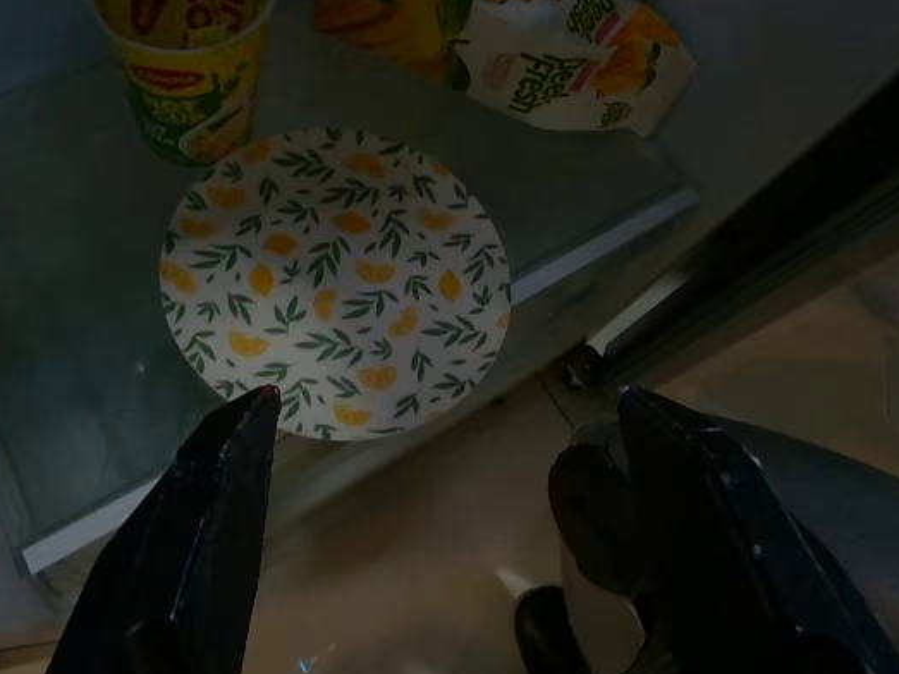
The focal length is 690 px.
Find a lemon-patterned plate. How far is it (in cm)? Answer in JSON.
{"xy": [337, 279], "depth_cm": 27.1}
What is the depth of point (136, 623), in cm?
6.4
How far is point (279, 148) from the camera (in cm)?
28.5
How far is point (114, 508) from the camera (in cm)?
24.0
